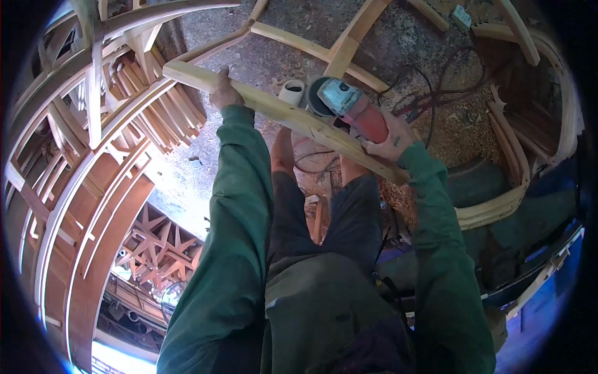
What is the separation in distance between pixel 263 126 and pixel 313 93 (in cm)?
70.0

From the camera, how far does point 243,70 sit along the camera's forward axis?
81.2 centimetres

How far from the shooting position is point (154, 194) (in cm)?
194.1

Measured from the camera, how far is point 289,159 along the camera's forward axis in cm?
72.4

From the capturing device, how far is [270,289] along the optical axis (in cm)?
39.4

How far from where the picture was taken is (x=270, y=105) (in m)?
0.38

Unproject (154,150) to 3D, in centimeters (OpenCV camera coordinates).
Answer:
(-129.4, -26.6, 138.5)

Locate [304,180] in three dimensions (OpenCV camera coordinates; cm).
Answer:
(5.7, 0.4, 131.2)

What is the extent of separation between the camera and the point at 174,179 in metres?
1.62

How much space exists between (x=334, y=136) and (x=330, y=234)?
0.987ft

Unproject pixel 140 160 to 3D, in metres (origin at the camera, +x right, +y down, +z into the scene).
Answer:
(-1.668, -0.203, 1.540)

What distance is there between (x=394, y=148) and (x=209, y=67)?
0.95 meters

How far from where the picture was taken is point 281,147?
755mm

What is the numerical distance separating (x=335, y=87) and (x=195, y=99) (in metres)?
0.90

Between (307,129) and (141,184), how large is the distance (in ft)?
7.82

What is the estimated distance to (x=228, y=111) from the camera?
35.3 cm

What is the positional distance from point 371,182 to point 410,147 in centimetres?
26.1

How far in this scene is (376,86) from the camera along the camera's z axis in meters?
0.71
